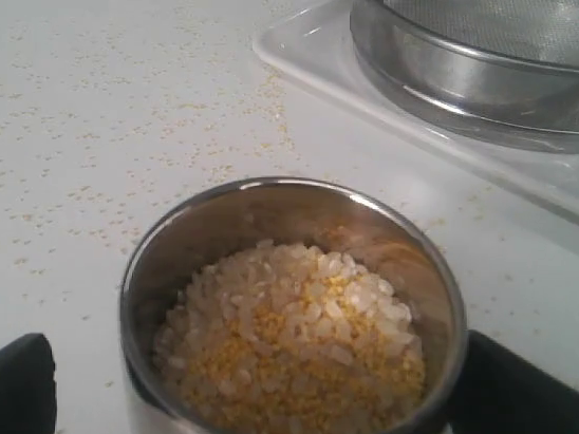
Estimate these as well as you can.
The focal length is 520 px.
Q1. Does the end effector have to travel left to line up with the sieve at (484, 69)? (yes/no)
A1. No.

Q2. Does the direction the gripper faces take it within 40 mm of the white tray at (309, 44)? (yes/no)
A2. No.

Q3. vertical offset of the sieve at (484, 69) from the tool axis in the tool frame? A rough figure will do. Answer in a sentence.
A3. The up/down move of the end effector in its own frame that lines it up with the sieve at (484, 69) is 57 mm up.

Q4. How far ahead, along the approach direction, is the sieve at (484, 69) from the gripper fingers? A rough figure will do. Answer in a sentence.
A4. Projected onto the approach axis, the distance from the fingertips to the sieve at (484, 69) comes to 139 mm.

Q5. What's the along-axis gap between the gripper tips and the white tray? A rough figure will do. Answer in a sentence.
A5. Looking down the gripper's axis, the fingertips are behind the white tray by 247 mm.

